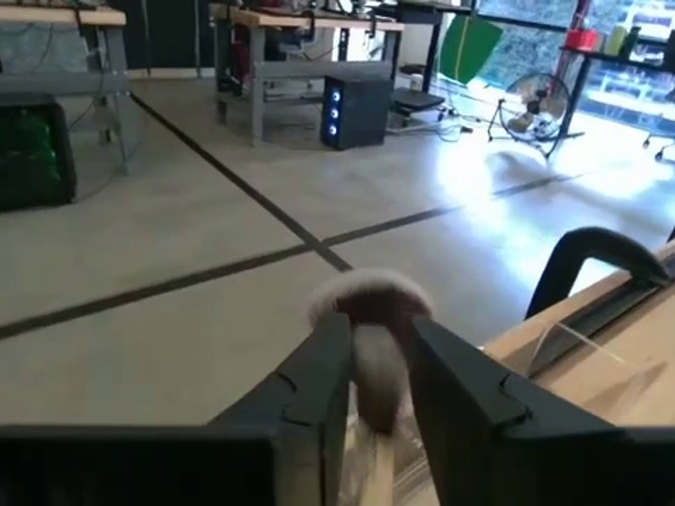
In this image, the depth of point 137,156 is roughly 2.8 m.
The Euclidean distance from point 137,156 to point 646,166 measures 3.9 m.
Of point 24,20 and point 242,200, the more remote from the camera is point 242,200.
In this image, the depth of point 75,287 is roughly 1.7 m.
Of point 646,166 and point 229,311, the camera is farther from point 646,166.
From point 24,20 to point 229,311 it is 1.5 m.
